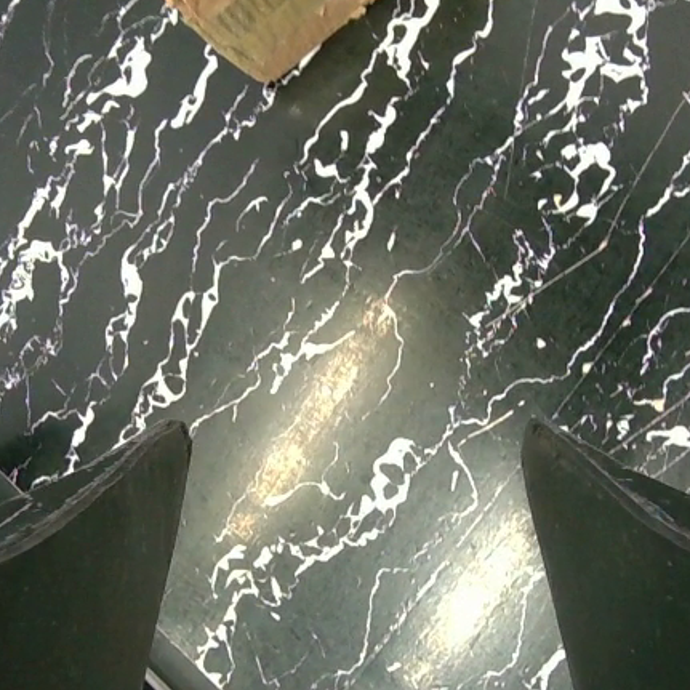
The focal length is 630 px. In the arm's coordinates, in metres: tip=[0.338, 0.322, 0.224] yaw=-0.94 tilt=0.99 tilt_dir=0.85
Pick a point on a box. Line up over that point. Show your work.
Box: pixel (264, 15)
Where the gripper would land: (483, 422)
Gap right in the image ≈ -0.101 m
Gap up in the image ≈ 0.218 m
Image right, in the arm's axes = (cos(yaw), sin(yaw)) = (cos(-0.94), sin(-0.94)) = (0.590, -0.808)
Image up, in the arm's axes = (-sin(yaw), cos(yaw)) = (0.808, 0.590)
Move = gap right × image right + gap up × image up = -0.101 × (0.590, -0.808) + 0.218 × (0.808, 0.590) = (0.117, 0.210) m
New position = tip + move = (0.338, 0.322) + (0.117, 0.210) = (0.455, 0.532) m
Length of the move = √(0.117² + 0.210²) = 0.240 m
Lined up already (within 0.02 m)? 0.240 ≥ 0.02, so no
